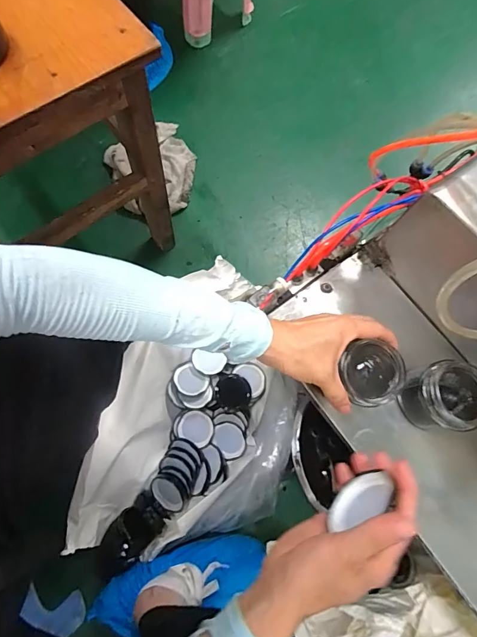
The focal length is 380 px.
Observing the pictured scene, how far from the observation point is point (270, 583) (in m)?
0.293

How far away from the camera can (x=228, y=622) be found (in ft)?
0.947

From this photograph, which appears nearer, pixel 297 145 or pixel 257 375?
pixel 257 375

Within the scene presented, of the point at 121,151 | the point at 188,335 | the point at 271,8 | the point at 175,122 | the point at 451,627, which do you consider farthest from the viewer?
the point at 271,8

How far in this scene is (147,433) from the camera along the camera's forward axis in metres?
0.635

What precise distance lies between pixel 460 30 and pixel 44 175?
1095 mm

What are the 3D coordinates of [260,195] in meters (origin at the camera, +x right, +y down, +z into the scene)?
(0.047, -0.282, 0.851)

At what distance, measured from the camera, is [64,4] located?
353 millimetres

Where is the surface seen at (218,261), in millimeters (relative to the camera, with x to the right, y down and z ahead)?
(-32, -87, 565)

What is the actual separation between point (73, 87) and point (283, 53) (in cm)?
82.7

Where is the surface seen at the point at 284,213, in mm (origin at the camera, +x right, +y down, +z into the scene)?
(99, -236, 838)

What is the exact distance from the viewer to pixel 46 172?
80.4 cm

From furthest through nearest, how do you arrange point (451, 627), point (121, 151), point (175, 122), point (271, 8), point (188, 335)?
point (271, 8), point (175, 122), point (121, 151), point (451, 627), point (188, 335)

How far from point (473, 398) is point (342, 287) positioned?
17.6 centimetres

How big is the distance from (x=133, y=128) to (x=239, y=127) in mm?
516

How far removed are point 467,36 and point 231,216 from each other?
2.558ft

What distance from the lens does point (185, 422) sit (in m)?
0.665

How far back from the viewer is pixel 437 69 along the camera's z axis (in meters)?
0.918

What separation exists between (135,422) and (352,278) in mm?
398

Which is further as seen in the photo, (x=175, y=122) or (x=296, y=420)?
(x=175, y=122)

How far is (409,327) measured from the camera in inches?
18.94

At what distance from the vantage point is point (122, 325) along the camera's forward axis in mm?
285
